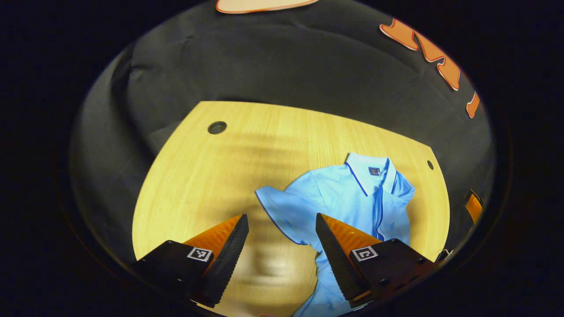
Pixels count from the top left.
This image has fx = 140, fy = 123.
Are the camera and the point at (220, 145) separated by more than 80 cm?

no

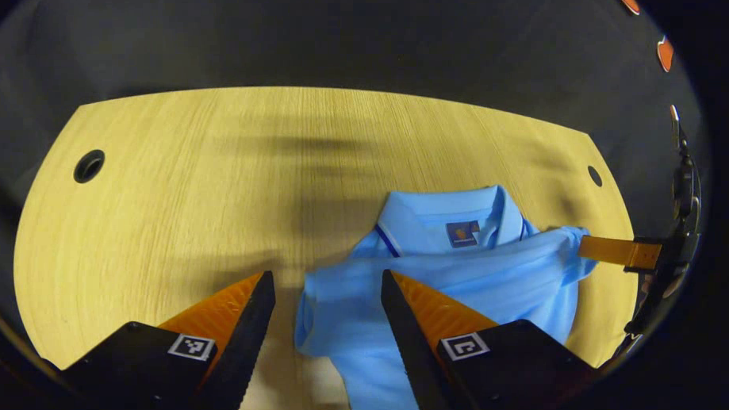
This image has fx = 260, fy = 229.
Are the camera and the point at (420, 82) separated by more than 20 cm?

yes

